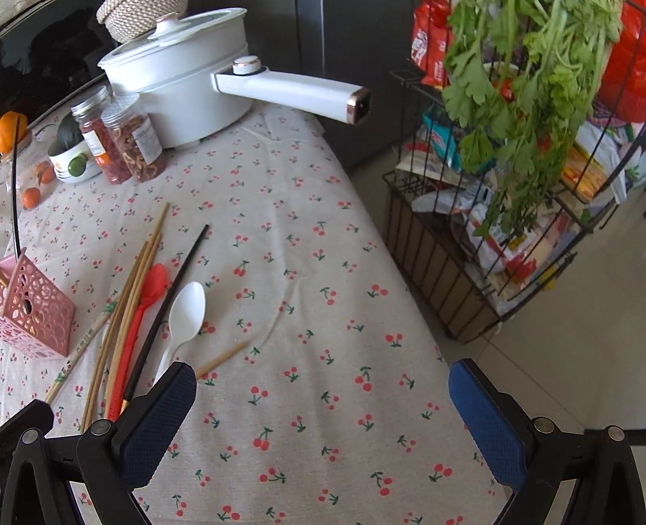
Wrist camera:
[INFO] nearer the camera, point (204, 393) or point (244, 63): point (204, 393)
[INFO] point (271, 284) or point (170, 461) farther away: point (271, 284)
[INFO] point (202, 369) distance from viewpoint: 8.7 inches
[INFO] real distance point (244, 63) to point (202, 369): 13.4 inches
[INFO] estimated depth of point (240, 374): 8.6 inches
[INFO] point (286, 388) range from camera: 8.4 inches
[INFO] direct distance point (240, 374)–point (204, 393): 1.3 inches
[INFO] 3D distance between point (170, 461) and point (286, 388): 4.6 inches
